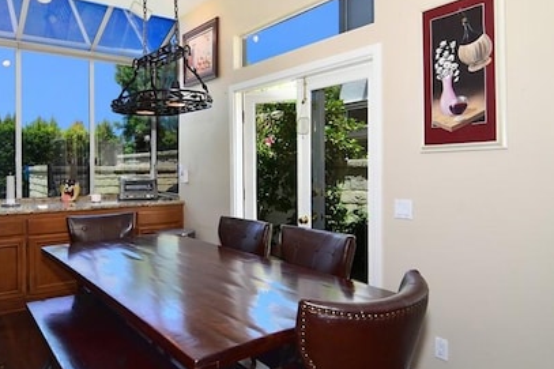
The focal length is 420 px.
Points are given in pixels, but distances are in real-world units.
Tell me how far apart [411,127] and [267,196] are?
1.55 meters

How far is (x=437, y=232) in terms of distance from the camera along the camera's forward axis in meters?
2.53

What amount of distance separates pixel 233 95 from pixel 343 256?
7.33 ft

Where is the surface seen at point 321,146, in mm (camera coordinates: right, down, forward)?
(324, -294, 3254)

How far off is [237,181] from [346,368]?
2.85 meters

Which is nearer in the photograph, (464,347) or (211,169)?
(464,347)

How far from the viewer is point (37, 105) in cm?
438

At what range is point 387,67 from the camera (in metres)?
2.71

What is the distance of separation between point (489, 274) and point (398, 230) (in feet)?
1.79

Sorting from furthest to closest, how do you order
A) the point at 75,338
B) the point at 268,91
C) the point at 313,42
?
the point at 268,91
the point at 313,42
the point at 75,338

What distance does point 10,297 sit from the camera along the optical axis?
360 centimetres

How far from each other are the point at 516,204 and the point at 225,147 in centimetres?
256

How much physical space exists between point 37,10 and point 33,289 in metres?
2.93

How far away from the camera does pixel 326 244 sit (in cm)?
238

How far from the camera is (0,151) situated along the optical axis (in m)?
4.14

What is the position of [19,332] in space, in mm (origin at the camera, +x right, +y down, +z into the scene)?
(-2066, 1191, 3178)

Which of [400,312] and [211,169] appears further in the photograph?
[211,169]

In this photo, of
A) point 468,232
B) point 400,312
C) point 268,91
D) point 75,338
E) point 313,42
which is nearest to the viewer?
point 400,312

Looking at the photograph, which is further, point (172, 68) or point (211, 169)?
point (172, 68)

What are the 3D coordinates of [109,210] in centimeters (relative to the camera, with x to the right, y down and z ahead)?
(-179, 27, 429)

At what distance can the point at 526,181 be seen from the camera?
2.20 m

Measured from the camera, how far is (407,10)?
260cm

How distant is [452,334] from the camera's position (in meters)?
2.48
